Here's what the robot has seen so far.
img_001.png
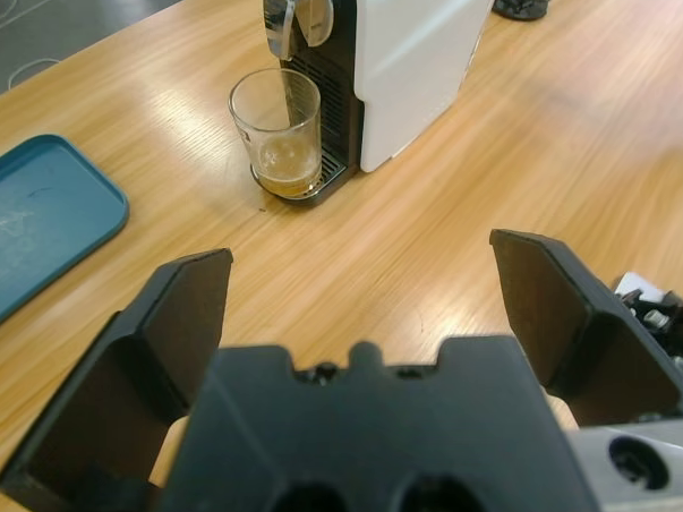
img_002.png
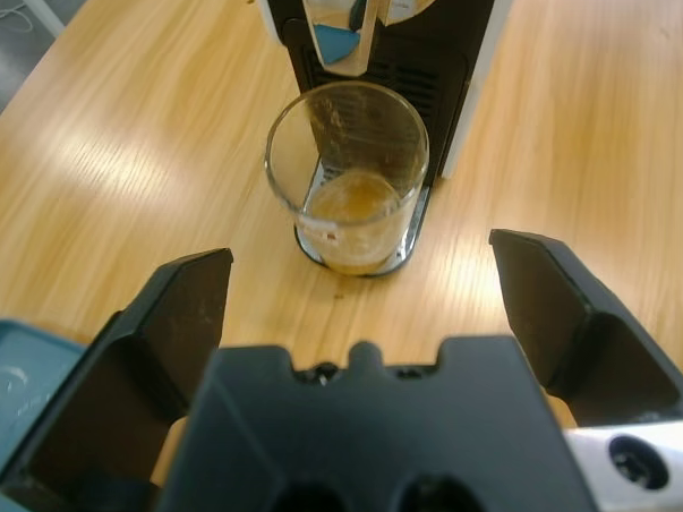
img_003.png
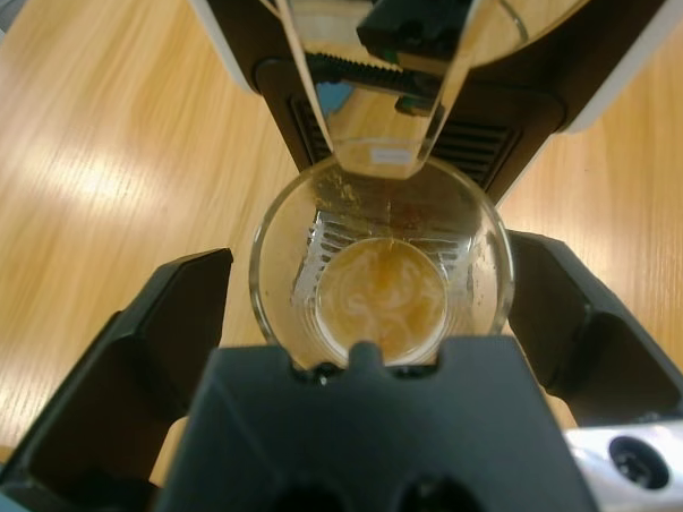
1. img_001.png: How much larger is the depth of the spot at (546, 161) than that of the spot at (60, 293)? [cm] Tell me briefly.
8.6 centimeters more distance.
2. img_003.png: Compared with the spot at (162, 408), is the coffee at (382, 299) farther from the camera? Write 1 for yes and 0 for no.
1
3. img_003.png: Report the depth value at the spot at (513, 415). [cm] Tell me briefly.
Estimated at 4.5 centimeters.
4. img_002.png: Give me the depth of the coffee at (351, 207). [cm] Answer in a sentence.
The depth is 21.4 centimeters.
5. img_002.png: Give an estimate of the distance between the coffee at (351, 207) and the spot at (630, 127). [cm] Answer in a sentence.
I'd say 24.2 centimeters.
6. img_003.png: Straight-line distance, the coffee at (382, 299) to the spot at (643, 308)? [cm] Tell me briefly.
roughly 17.1 centimeters
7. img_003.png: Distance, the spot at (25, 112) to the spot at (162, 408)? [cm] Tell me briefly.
About 31.1 centimeters apart.
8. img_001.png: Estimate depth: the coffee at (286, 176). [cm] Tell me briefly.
Roughly 31.4 centimeters.
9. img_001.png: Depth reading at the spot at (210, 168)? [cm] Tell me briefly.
38.4 centimeters or so.
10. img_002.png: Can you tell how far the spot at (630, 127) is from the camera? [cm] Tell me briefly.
26.3 centimeters.
